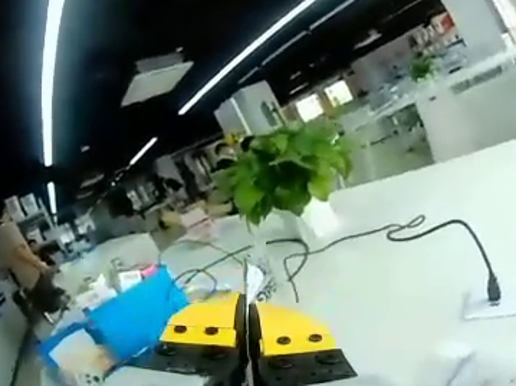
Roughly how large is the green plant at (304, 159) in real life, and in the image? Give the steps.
True size ≈ 31.6 cm
Edge pixels: (233, 200), (343, 138)
Apparent size = sqrt((343 - 233)^2 + (200 - 138)^2) = 126 px
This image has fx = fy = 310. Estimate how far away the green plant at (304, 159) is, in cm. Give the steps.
Depth = focal length * true size / apparent size = 310 * 31.6 / 126 = 77.7 cm
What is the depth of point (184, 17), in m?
3.031
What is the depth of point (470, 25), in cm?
365.9
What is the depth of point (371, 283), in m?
0.463
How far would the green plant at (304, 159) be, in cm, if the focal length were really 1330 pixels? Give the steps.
Depth = focal length * true size / apparent size = 1330 * 31.6 / 126 = 333.6 cm
